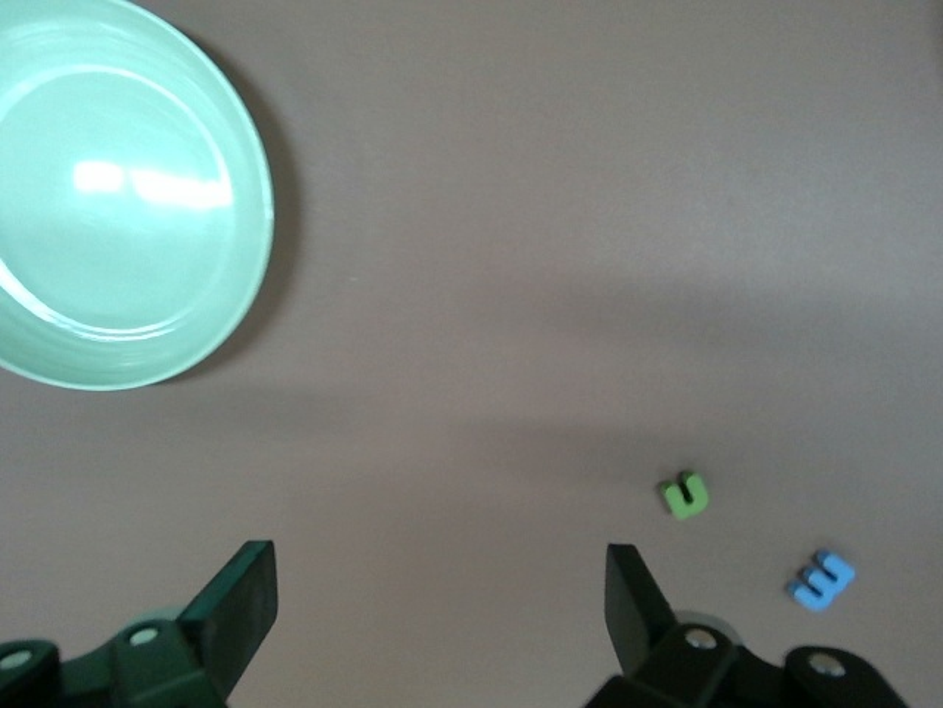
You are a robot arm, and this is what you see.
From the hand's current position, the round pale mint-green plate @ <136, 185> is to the left.
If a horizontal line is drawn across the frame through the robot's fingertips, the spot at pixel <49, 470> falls above it.
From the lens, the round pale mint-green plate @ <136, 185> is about 30.8 centimeters away.
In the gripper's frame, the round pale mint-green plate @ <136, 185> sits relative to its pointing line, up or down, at 14.4 centimeters up.
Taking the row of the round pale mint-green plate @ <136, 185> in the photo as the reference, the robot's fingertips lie below it.
